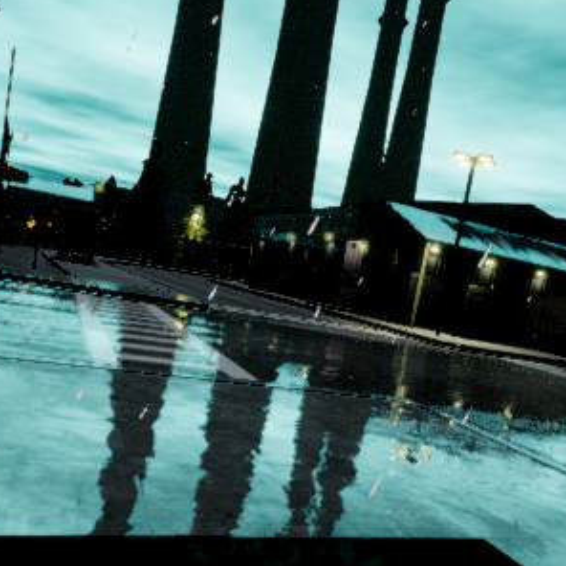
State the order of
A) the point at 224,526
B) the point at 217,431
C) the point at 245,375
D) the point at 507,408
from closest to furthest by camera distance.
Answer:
1. the point at 224,526
2. the point at 217,431
3. the point at 245,375
4. the point at 507,408

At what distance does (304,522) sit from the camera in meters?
4.09

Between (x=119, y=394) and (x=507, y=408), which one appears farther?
(x=507, y=408)

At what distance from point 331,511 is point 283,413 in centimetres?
304

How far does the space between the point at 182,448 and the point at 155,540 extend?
1.81 metres

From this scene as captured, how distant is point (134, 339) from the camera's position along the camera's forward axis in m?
13.5

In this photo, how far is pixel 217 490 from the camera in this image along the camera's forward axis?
444cm

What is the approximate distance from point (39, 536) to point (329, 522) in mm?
1910

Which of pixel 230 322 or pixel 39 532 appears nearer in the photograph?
pixel 39 532

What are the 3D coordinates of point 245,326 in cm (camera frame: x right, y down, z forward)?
(-128, 163, 2151)

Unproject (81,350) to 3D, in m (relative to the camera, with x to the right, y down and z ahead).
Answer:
(-3.54, 1.26, 10.89)

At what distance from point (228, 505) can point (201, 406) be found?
2952mm

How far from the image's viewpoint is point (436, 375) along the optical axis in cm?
1667

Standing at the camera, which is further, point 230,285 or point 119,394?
point 230,285

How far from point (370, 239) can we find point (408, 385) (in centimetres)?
3052

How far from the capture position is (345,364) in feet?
51.3

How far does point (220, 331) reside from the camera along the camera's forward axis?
1816 centimetres

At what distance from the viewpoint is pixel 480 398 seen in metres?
13.7

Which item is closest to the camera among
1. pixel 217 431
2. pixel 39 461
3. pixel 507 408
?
pixel 39 461

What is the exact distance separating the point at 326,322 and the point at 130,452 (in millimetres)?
27327

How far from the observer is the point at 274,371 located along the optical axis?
12313 millimetres

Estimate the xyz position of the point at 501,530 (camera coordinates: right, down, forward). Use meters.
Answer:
(1.73, 1.97, 4.56)

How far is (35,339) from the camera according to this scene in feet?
37.0
